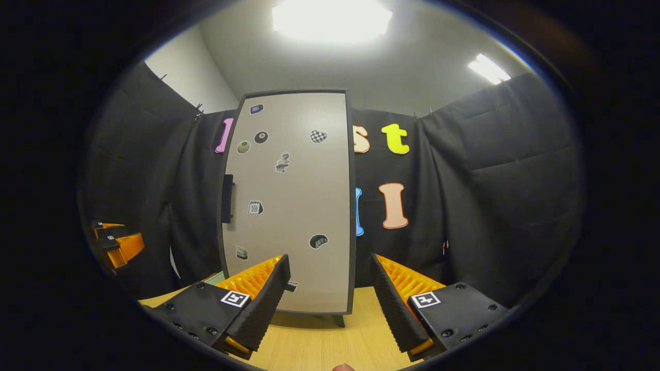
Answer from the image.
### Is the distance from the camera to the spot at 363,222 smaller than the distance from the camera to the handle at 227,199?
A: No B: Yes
A: No

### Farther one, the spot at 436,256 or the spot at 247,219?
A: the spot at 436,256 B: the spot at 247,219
A: the spot at 436,256

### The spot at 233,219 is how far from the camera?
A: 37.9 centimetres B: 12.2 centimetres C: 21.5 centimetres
A: 37.9 centimetres

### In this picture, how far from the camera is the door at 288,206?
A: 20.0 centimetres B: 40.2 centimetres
B: 40.2 centimetres

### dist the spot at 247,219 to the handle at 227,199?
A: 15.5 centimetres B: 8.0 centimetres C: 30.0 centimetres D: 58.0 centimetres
B: 8.0 centimetres

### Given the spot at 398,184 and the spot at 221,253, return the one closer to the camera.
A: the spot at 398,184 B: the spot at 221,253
B: the spot at 221,253

